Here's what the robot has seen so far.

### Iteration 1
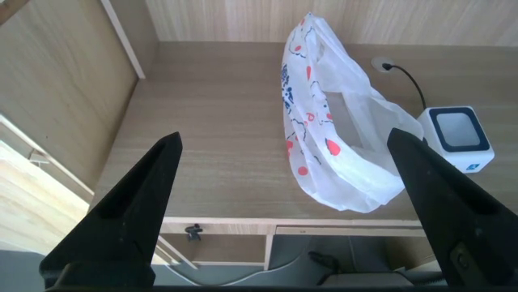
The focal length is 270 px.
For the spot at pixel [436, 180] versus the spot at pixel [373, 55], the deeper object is the spot at pixel [373, 55].

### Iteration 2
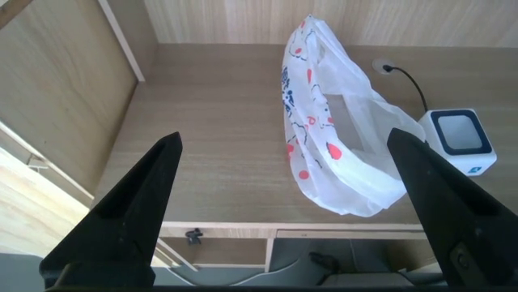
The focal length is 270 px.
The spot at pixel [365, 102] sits 489 millimetres from the camera.
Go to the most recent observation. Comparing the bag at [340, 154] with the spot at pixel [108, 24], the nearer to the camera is the bag at [340, 154].
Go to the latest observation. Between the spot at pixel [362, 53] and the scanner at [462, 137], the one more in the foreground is the scanner at [462, 137].
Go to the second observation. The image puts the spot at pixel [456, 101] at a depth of 530 millimetres.
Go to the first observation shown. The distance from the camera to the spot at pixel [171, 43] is 623 millimetres.
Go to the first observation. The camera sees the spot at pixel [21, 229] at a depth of 640 millimetres.
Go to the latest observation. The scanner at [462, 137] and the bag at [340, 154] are 221 millimetres apart.
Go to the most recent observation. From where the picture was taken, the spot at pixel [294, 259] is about 969 millimetres away.
